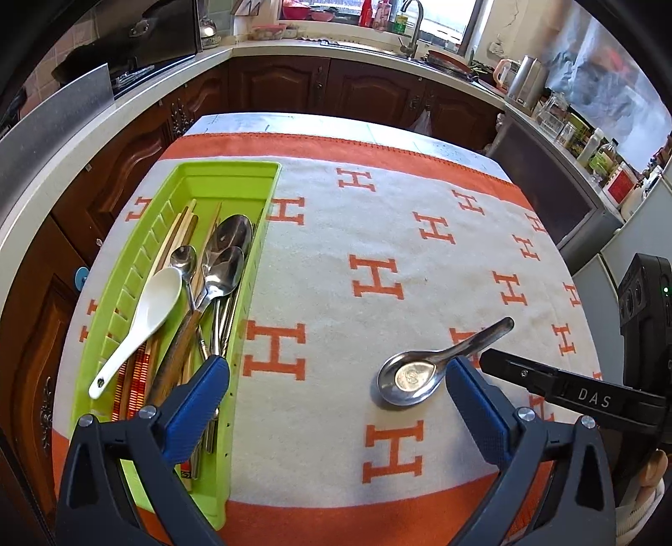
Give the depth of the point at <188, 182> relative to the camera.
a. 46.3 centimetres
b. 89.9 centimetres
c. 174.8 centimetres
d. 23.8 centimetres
d

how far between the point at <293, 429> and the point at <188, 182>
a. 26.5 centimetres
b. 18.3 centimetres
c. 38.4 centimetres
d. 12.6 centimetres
a

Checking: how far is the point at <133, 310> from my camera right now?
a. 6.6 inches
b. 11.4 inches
a

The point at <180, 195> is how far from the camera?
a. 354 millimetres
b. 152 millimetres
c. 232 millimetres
c

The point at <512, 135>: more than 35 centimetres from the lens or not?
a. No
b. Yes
b

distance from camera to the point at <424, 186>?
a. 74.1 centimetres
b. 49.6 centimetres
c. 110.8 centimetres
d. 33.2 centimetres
d

